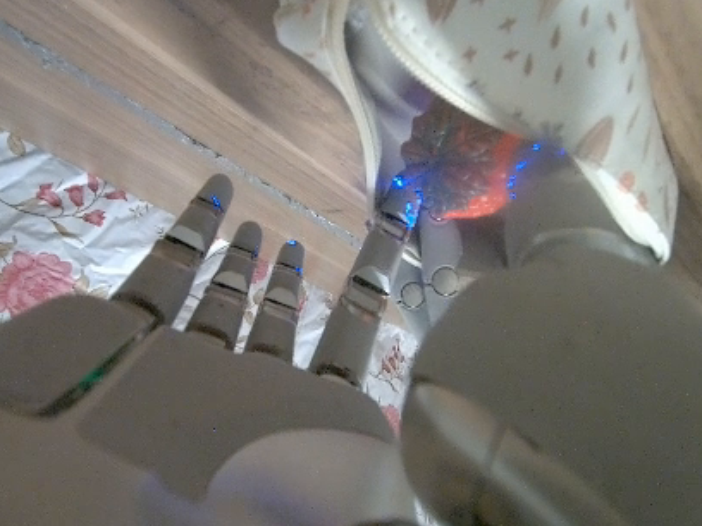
What's the range from the camera to the spot at pixel (x=62, y=165)? Use a full sentence.
Answer: Judging by eye, the spot at pixel (x=62, y=165) is 41.9 cm from the camera.
What's the camera's distance to the spot at pixel (x=26, y=279)? Use a full sentence.
Answer: The spot at pixel (x=26, y=279) has a depth from the camera of 39.6 cm.
Please tell me the depth of the spot at pixel (x=227, y=169) as seen from the camera. Use a full sentence.
Answer: The camera depth at the spot at pixel (x=227, y=169) is 29.1 cm.
